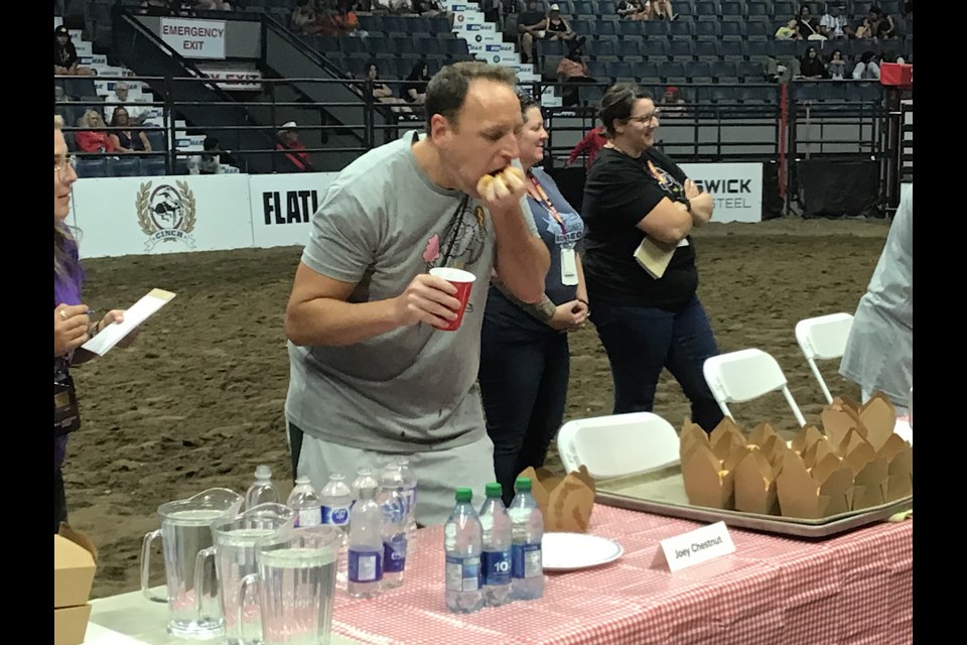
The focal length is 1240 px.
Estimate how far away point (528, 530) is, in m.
2.150
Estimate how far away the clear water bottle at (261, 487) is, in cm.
218.4
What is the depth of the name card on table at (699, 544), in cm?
237.3
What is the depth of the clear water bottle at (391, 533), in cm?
221.5
